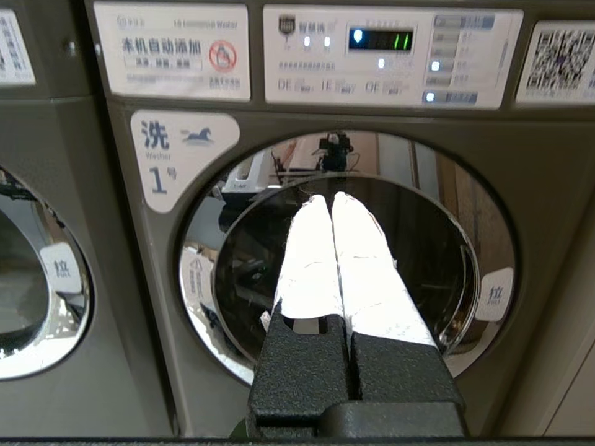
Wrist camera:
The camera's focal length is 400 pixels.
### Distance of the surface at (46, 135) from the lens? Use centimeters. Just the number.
57.6

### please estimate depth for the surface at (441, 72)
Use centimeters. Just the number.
46.5

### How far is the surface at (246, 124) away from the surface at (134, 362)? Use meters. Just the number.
0.565

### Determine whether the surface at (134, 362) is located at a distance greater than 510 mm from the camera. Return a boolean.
true

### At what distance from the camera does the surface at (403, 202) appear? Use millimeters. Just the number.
571

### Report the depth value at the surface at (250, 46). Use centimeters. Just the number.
46.8

